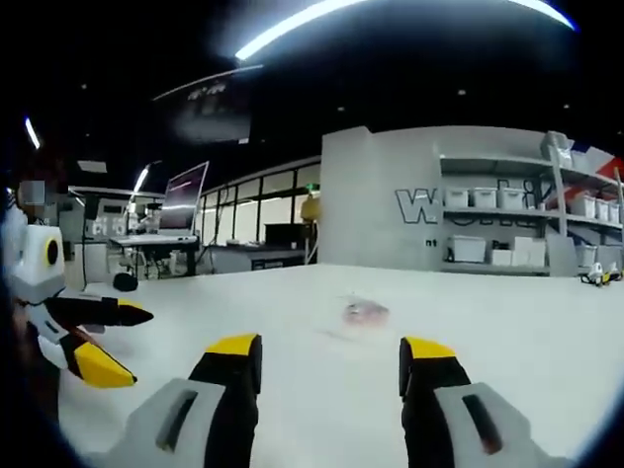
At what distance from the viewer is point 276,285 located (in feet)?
2.002

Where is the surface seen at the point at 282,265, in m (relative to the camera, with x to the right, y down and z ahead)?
(-0.378, 0.394, 2.619)

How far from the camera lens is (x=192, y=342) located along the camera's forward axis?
217 millimetres

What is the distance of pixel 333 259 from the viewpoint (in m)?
2.963

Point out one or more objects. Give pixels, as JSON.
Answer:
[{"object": "small resealable bag", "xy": [365, 312]}]

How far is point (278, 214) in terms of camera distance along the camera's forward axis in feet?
14.269

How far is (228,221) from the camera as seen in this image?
199.01 inches

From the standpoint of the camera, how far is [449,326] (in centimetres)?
27.4

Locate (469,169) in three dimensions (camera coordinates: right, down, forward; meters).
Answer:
(1.882, -0.814, 1.911)

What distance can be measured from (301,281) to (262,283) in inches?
5.14

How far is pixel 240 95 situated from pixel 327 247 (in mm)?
2569

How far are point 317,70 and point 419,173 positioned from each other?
184.9 centimetres

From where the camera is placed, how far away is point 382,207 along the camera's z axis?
270.8 centimetres

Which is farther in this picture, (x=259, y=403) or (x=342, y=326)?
(x=342, y=326)

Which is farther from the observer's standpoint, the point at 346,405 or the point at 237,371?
the point at 346,405

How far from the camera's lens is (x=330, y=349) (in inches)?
9.40

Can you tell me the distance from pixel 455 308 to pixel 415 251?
34.58 inches

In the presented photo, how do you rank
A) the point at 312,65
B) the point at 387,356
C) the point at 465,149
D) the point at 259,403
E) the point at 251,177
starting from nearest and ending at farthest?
the point at 259,403 < the point at 387,356 < the point at 312,65 < the point at 465,149 < the point at 251,177
